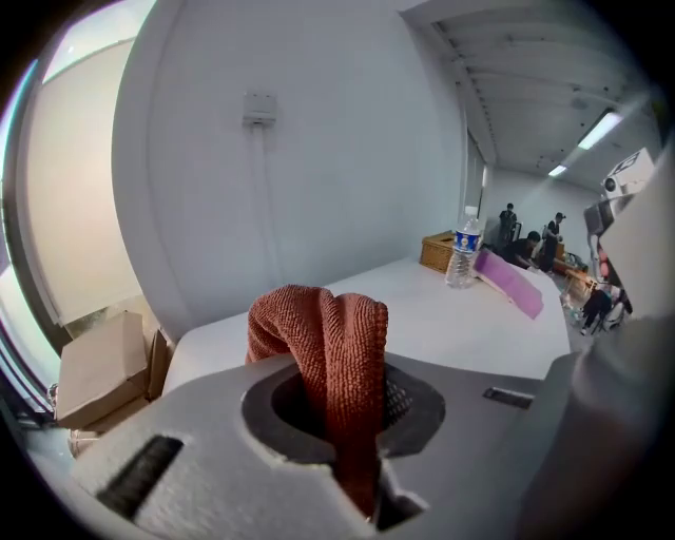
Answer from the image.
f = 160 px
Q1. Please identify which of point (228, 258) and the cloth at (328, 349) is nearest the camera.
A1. The cloth at (328, 349)

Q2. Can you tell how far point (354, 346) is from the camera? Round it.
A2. 7 cm

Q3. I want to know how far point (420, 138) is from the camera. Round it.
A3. 65 cm

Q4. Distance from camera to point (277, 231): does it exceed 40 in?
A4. Nope

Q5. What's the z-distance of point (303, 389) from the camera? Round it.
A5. 7 cm

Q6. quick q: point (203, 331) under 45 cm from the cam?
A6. Yep

